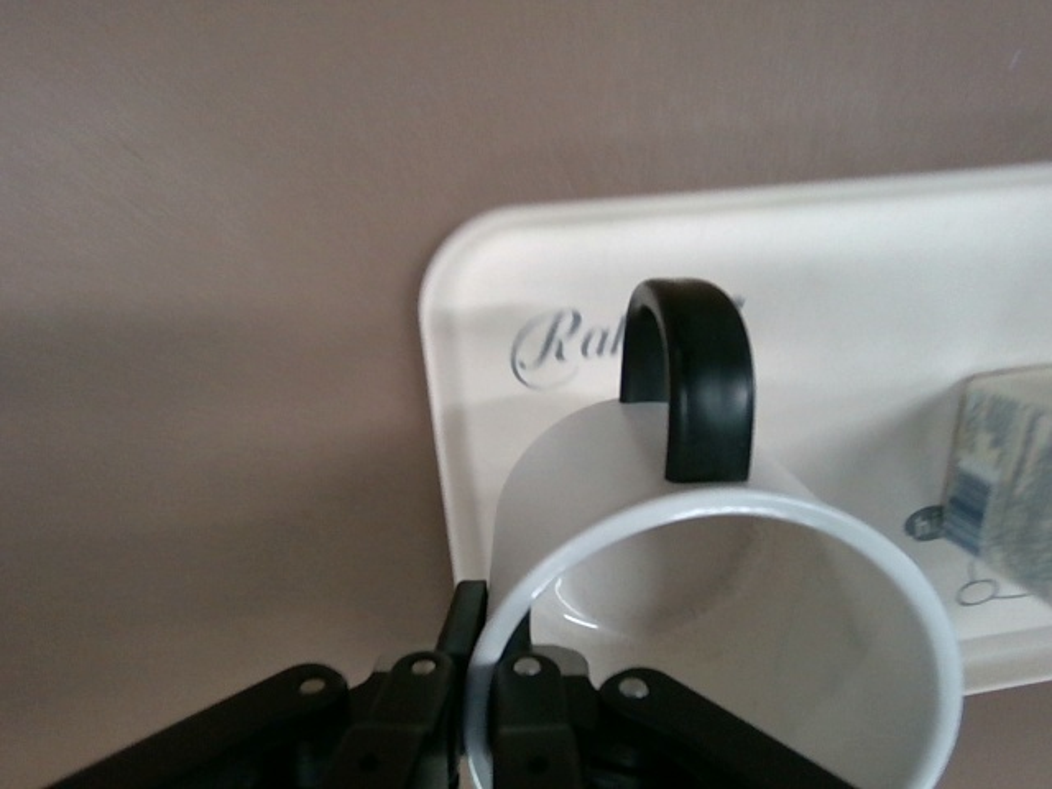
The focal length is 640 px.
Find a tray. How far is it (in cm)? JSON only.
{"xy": [479, 314], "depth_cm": 22.1}
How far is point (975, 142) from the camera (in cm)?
23.2
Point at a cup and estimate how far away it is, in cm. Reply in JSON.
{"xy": [724, 643], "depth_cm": 18.8}
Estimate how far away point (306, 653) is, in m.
0.25
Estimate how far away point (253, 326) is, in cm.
21.7
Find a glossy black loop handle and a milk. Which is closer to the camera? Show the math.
Glossy black loop handle: at (699, 370), depth ≈ 11.5 cm
Milk: at (1003, 477), depth ≈ 23.1 cm
Comparison: 11.5 < 23.1
Closer: glossy black loop handle
